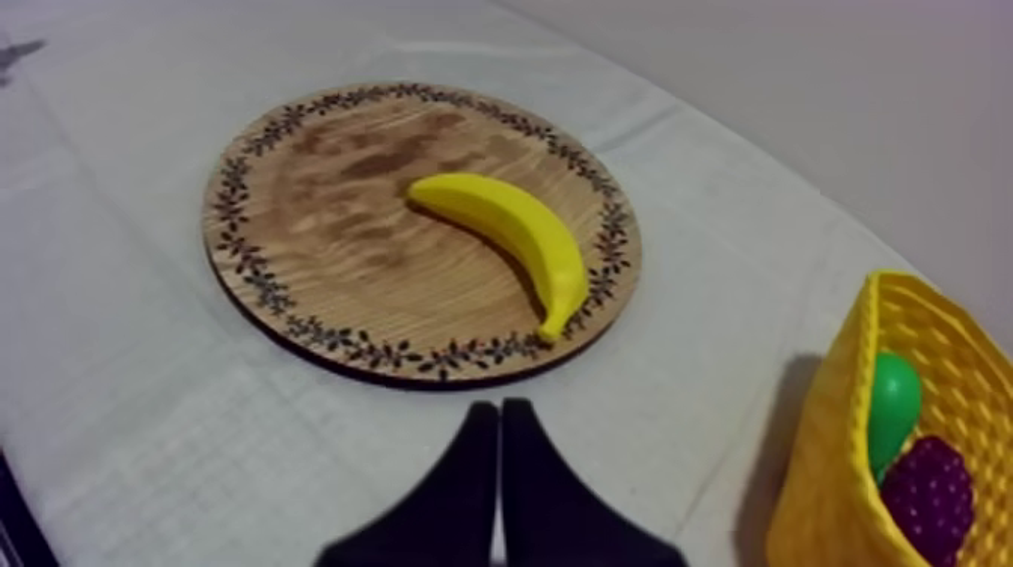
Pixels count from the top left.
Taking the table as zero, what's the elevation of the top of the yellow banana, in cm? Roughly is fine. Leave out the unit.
4

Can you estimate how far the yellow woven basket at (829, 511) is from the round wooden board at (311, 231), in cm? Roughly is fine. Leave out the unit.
33

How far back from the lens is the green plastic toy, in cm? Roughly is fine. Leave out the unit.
31

